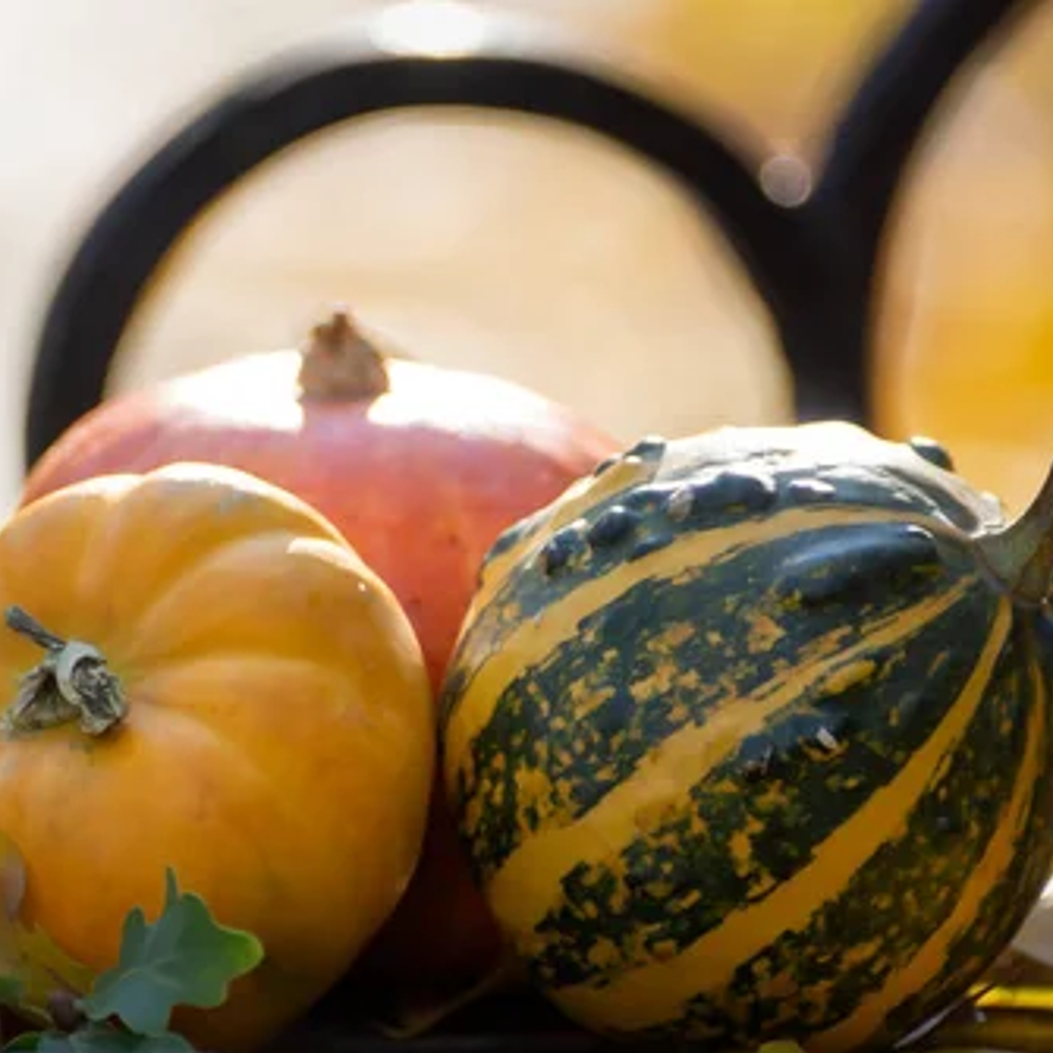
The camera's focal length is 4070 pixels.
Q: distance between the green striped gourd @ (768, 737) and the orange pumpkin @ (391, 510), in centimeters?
12.1cm

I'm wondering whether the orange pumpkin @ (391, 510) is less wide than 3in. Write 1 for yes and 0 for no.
0

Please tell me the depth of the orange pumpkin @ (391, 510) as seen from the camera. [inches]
27.8in

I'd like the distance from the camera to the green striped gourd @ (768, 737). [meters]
0.605m

